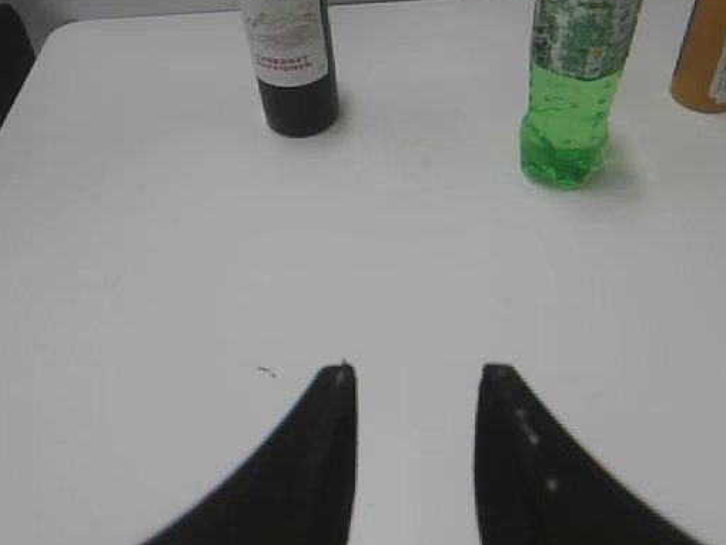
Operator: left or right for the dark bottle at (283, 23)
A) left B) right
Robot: A
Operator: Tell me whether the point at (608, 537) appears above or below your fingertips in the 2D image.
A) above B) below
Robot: B
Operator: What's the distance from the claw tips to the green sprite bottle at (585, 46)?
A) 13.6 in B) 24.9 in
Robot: A
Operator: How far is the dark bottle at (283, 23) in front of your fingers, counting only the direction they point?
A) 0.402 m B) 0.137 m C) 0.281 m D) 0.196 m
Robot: A
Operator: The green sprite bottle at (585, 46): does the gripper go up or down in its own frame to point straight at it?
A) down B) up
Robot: B
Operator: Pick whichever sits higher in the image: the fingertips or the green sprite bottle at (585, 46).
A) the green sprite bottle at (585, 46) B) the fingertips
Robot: A
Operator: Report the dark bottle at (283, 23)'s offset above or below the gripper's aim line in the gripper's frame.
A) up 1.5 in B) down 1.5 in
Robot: A
